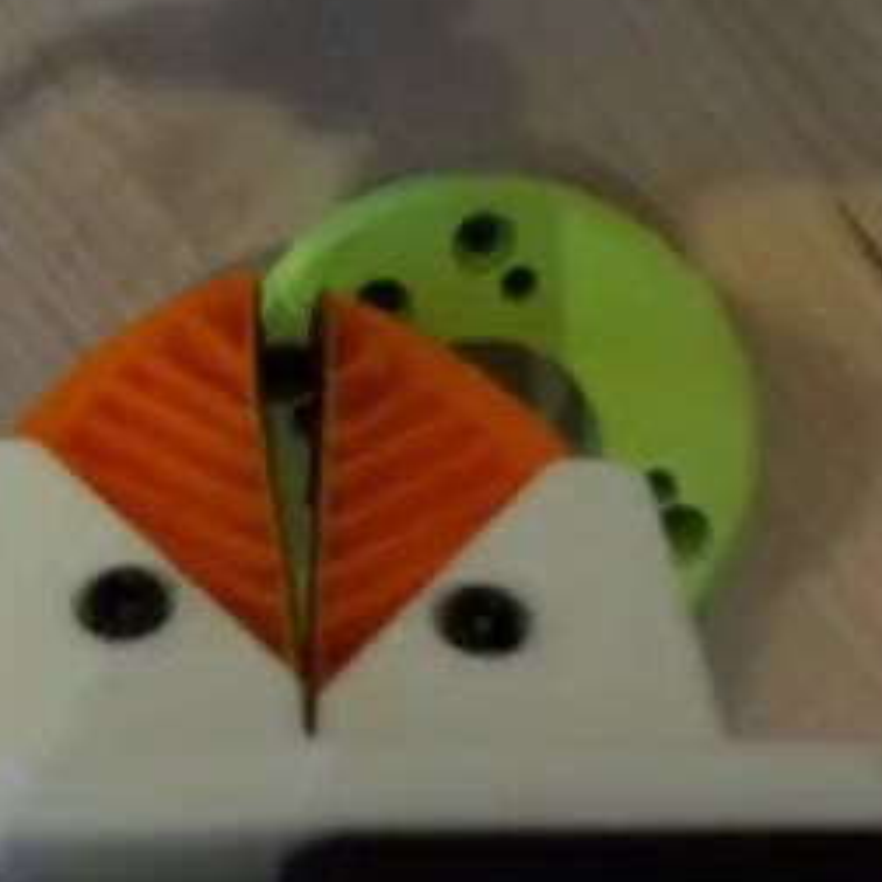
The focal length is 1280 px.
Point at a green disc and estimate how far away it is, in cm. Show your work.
Position in the image: (635, 365)
Edges: (338, 209), (756, 464)
Size in pixels = sqrt((756 - 338)^2 + (464 - 209)^2) = 490 px
Real size ≈ 8.2 cm
Distance = focal length * real size / size in pixels = 1280 * 8.2 / 490 = 21.4 cm
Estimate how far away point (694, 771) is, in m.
0.11
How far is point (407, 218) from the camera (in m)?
0.21
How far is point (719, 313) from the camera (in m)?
0.21
